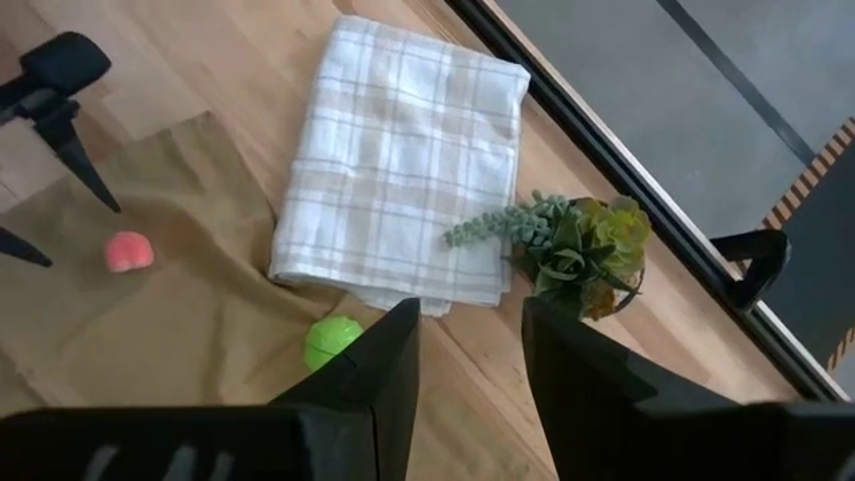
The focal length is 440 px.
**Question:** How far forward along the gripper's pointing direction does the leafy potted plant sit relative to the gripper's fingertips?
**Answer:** 9 inches.

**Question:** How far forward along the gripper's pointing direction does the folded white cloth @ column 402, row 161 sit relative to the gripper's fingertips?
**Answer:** 12 inches.

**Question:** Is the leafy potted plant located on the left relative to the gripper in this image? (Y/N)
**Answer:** N.

